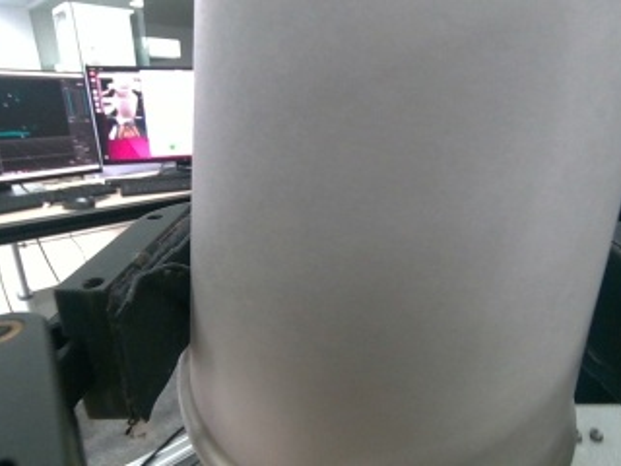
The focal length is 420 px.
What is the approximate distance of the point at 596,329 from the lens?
0.077m

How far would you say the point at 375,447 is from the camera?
0.062 m

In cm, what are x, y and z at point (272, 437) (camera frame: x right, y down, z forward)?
(-0.6, 3.3, 6.7)

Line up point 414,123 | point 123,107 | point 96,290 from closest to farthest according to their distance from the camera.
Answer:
point 414,123, point 96,290, point 123,107

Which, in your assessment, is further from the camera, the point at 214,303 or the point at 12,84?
the point at 12,84

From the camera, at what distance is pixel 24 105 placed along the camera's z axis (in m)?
1.395

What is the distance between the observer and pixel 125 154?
5.328 ft

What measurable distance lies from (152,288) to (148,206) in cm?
111.5

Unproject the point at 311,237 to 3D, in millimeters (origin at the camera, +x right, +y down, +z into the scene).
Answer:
(0, 1, 55)

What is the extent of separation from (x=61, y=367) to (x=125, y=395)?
1.2 centimetres

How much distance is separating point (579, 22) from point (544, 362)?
4.7 centimetres

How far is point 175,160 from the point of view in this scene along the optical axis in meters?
1.706

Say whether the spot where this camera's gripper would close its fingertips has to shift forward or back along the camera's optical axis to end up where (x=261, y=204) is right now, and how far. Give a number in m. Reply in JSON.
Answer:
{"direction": "back", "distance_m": 0.049}

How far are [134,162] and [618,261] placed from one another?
174.9cm

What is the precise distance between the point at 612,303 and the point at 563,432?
25 mm

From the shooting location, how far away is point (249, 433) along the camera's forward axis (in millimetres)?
70

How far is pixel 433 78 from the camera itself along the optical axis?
0.046 m

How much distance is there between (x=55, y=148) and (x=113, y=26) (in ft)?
7.402

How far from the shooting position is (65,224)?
99.9cm

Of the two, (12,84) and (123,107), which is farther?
(123,107)

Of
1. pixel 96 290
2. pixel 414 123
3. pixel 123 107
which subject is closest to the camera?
pixel 414 123

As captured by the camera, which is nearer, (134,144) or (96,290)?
(96,290)

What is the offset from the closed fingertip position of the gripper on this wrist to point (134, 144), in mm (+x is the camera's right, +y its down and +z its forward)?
(-662, -324, 1519)

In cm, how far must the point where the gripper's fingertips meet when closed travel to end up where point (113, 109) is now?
166.9

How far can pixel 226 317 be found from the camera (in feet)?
0.222

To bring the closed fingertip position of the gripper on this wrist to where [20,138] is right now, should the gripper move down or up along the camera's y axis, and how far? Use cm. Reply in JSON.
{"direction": "up", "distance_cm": 29.4}

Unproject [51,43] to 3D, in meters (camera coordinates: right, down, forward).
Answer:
(-1.723, -1.269, 2.964)
